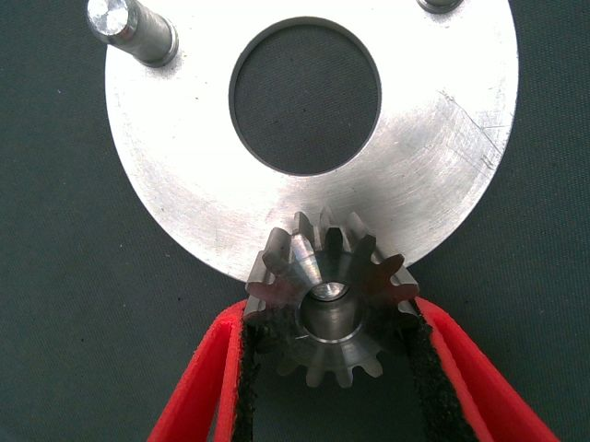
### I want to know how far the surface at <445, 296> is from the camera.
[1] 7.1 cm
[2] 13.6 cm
2

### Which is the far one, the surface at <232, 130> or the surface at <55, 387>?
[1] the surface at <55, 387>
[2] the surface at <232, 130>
1

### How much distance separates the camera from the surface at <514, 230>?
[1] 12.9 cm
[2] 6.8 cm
1

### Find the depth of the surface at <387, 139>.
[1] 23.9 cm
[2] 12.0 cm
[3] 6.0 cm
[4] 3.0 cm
2

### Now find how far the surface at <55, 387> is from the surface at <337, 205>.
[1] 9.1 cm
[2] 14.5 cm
2

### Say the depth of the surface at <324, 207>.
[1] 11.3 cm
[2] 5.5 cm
1

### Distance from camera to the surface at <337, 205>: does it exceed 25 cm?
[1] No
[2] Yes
1

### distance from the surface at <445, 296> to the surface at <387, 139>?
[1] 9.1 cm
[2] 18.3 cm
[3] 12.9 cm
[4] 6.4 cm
4

